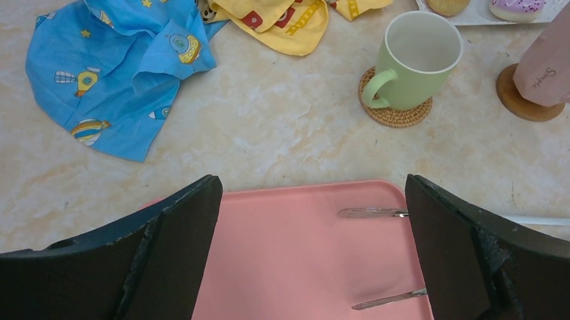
(1) Depth reading at the pale green mug?
Solution: 37.9 centimeters
(2) What's the minimum gripper opening that fits around the pale green mug?
Solution: 7.2 centimeters
(3) What's the distance from my viewpoint to the woven coaster at (392, 118)?
Solution: 41.4 centimeters
(4) Which of the two, the wooden coaster at (531, 111) or the pink tray, is further from the camera?
Solution: The wooden coaster
